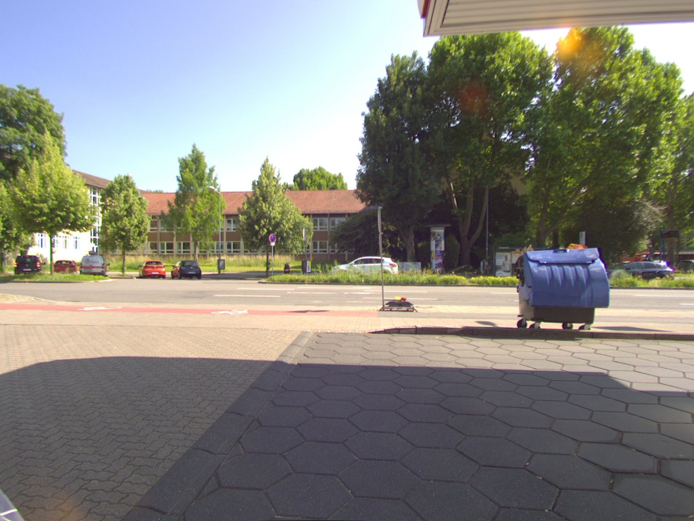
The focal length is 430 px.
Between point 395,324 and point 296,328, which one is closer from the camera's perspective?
point 296,328

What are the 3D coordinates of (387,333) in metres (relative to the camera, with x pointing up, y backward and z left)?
(-1.42, -8.73, -0.81)

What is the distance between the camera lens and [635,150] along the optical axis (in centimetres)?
3616

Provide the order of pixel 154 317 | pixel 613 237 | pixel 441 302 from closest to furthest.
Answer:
pixel 154 317
pixel 441 302
pixel 613 237

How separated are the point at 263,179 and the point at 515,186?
28214 millimetres

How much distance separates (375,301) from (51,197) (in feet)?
66.9

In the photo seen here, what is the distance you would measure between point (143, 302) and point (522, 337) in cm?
1528

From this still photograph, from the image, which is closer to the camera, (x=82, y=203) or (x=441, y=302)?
(x=441, y=302)

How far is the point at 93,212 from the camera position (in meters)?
26.8

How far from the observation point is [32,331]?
28.5 ft

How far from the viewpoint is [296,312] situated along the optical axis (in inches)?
552

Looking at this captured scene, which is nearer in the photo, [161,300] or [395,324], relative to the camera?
[395,324]

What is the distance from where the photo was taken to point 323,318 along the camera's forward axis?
12.0 m

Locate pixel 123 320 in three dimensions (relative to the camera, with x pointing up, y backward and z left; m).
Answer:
(-1.56, -11.18, 5.98)

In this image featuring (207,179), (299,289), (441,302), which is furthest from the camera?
(207,179)

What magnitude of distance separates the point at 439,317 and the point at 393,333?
3896 mm

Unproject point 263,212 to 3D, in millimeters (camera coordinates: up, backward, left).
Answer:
(3329, -30781, 6060)

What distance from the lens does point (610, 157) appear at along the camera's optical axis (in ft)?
114

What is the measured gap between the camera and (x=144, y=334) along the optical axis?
27.6 feet

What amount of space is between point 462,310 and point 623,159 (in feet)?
94.4

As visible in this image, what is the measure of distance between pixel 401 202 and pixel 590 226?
18589 millimetres

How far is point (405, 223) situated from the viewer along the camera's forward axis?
4096 centimetres

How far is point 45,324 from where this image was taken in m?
10.2
